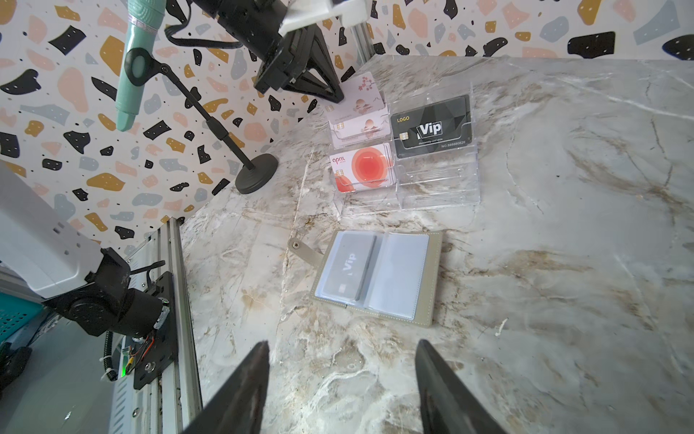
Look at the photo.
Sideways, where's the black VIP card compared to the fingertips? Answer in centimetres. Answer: Right: 10.8 centimeters.
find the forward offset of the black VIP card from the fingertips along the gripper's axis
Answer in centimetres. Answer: 25.7 centimeters.
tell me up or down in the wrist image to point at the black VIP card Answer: Up.
